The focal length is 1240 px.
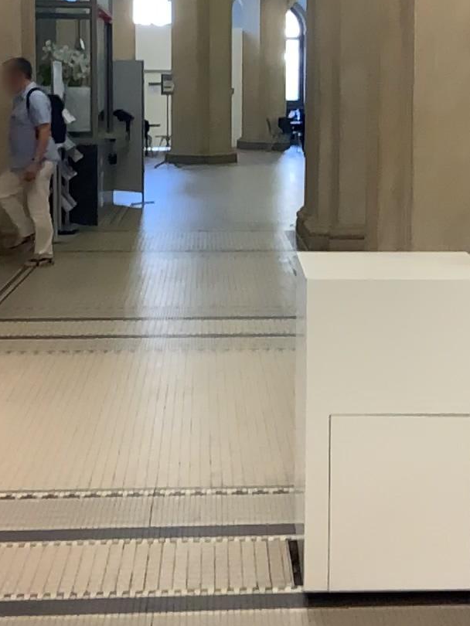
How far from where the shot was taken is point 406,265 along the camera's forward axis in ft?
12.2

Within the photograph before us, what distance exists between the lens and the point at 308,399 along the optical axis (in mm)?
3778

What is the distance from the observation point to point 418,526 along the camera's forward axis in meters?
3.83

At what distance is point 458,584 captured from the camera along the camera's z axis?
3.80 m
